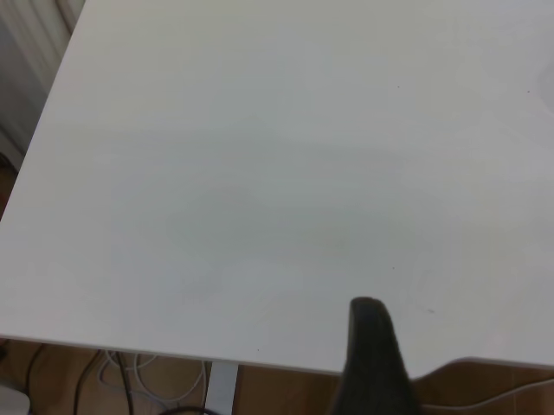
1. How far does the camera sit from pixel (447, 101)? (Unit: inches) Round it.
23
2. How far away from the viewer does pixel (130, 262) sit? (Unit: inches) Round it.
20
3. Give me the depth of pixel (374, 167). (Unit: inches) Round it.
22
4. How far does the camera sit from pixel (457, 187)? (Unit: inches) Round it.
21
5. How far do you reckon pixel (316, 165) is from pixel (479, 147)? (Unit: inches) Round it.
7
